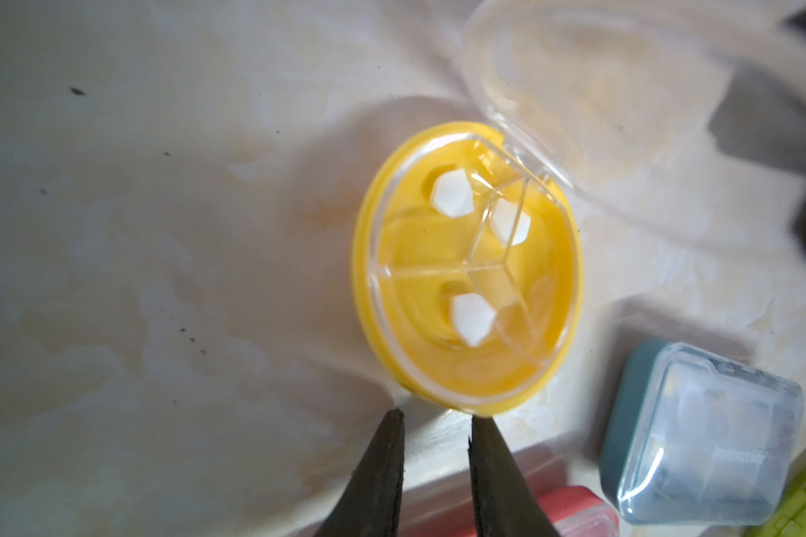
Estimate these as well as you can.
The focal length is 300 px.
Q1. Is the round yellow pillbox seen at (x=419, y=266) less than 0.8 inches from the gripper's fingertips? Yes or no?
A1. no

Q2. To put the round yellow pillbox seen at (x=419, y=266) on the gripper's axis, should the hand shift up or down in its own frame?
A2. up

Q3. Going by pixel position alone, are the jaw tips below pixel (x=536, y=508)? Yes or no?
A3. no

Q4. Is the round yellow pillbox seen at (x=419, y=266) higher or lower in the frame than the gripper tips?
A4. higher

